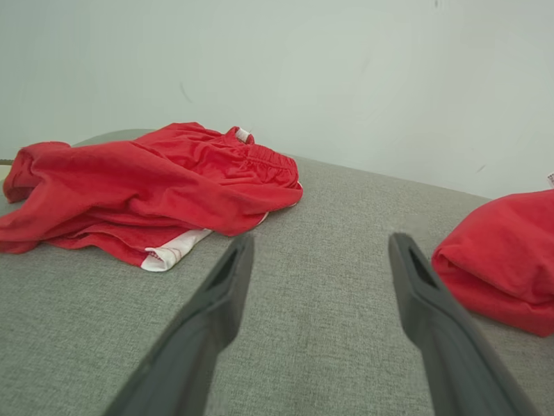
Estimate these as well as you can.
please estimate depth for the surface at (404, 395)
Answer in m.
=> 0.183 m
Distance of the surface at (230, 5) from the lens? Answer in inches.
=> 21.4 in
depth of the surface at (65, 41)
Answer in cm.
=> 61.3 cm
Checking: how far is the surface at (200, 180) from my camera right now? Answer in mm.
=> 256 mm
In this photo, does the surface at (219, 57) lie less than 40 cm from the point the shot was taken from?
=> No
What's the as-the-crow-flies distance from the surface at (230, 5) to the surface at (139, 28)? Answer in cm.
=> 16.0 cm
